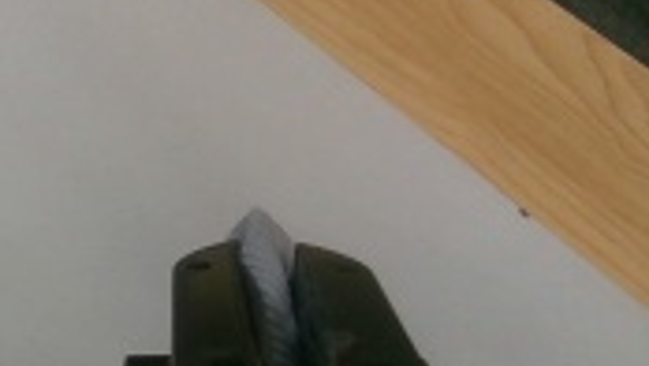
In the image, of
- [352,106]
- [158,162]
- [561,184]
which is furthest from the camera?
[561,184]

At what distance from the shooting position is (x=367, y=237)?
223 mm

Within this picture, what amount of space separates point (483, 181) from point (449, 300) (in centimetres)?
4.0

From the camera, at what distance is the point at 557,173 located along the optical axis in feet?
0.90

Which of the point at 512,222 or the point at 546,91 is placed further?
the point at 546,91

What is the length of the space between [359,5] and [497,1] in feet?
0.17

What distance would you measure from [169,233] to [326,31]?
106 millimetres

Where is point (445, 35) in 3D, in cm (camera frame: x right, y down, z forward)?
(4.0, -5.0, 29.7)

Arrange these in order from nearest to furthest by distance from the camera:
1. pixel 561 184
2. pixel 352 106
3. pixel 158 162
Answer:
pixel 158 162 → pixel 352 106 → pixel 561 184

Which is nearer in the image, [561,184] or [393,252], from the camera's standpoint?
[393,252]

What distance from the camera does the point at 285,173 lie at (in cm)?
22.8

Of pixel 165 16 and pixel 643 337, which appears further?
pixel 165 16

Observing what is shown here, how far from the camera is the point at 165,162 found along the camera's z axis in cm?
22.1

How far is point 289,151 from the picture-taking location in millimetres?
232

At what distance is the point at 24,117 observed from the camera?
0.717 ft

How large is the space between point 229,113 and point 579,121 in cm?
12.3

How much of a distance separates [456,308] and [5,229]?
119 millimetres

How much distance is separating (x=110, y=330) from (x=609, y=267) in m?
0.15

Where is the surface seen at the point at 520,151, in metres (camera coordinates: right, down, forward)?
(0.061, -0.009, 0.277)

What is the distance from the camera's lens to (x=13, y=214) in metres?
0.20

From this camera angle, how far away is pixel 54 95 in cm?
22.5

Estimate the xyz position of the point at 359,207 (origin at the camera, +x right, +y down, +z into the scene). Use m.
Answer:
(0.009, 0.007, 0.227)

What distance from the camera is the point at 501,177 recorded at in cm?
27.0
